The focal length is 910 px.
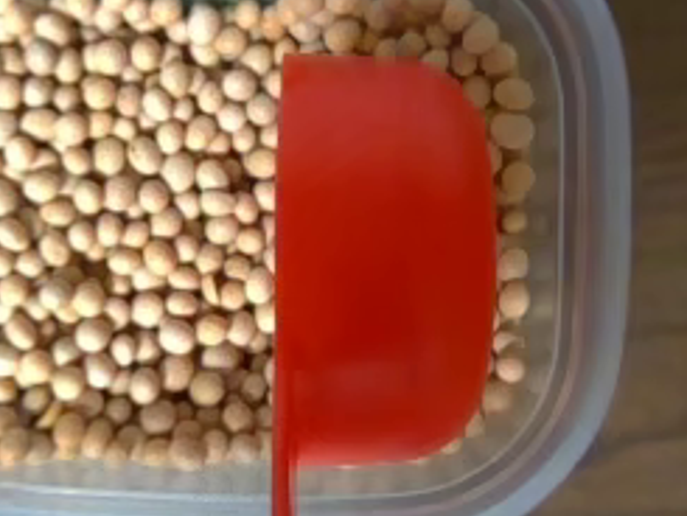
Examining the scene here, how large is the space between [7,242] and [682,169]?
157 millimetres

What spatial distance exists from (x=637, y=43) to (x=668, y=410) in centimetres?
8.9

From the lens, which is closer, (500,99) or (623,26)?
(500,99)

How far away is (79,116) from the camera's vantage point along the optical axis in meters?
0.178

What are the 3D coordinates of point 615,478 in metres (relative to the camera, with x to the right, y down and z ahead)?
(0.067, 0.055, 0.226)

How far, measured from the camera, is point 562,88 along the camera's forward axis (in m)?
0.163

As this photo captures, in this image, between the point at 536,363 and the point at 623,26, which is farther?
the point at 623,26

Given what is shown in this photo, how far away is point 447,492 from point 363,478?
1.6cm

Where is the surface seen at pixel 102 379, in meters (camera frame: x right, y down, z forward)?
(-0.047, 0.024, 0.174)

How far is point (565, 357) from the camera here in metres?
0.161

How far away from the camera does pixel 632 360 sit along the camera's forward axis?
22.7 cm

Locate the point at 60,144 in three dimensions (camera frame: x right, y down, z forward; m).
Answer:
(-0.055, -0.022, 0.177)

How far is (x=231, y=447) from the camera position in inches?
6.87

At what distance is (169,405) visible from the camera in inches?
6.88

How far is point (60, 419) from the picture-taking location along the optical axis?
174 millimetres

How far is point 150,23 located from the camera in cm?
17.9

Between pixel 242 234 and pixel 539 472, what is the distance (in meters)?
0.071

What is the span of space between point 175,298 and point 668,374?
0.408 ft

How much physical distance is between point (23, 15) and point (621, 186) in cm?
11.5

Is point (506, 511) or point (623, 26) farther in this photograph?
point (623, 26)

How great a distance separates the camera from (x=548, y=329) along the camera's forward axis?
0.165 m
